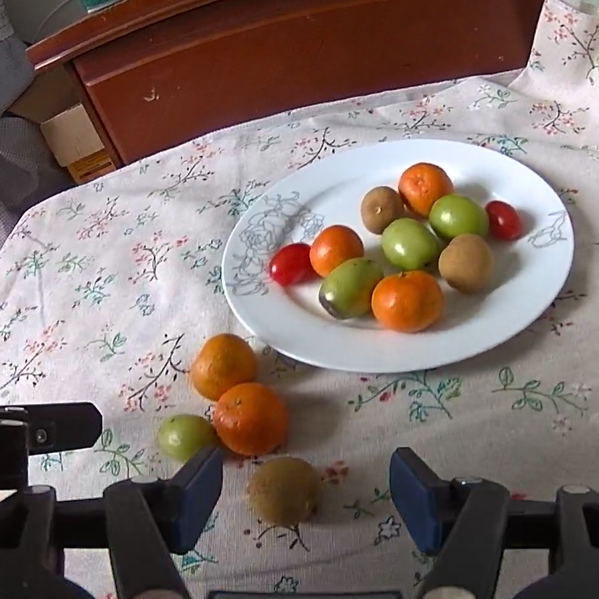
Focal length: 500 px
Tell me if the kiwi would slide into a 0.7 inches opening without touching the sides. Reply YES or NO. NO
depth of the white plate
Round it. 9 inches
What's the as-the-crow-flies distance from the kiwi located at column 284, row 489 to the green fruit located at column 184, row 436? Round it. 2 inches
